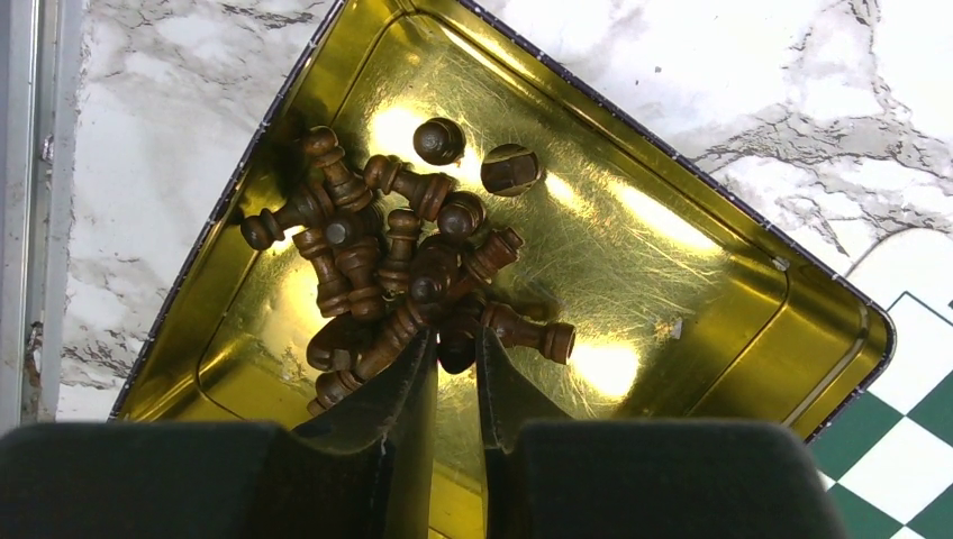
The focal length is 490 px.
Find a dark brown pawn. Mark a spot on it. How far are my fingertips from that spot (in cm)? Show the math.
Where the fingertips would meet: pixel (457, 337), depth ≈ 14.9 cm
Dark brown pawn: pixel (316, 252), depth ≈ 15.9 cm
Forward = object depth - fingertip depth = 15.9 - 14.9 = 1.0 cm
Right of the fingertips ≈ -4.6 cm
Down from the fingertips ≈ -2.6 cm
Straight-line distance = sqrt(forward^2 + right^2 + down^2) = sqrt(1.0^2 + (-4.6)^2 + (-2.6)^2) = 5.4 cm
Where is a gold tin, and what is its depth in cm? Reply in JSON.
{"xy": [729, 330], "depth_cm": 17.9}
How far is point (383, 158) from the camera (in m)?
0.153
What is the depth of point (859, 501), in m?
0.199
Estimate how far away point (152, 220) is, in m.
0.182
